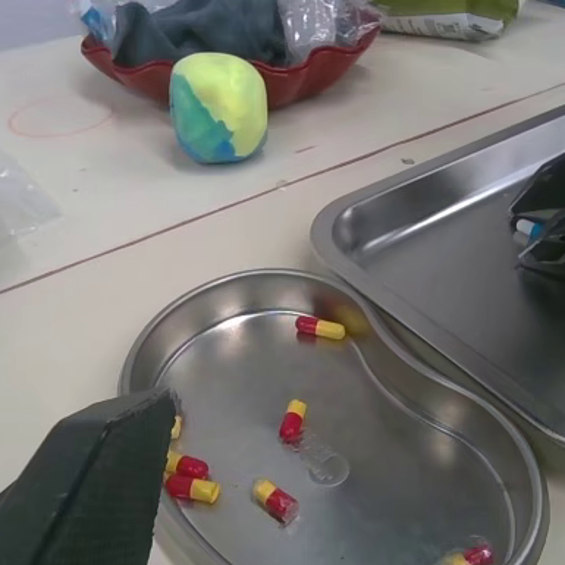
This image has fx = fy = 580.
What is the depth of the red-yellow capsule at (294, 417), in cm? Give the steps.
Physical span ~ 1.7 cm
Opposite edges: (287, 442), (300, 401)
Span in pixels = sqrt((300 - 287)**2 + (442 - 401)**2) = 43 px
Distance = focal length * physical span / span in pixels = 580 * 1.7 / 43 = 22.9 cm
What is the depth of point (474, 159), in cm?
35.2
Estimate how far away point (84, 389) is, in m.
0.241
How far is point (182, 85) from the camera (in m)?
0.349
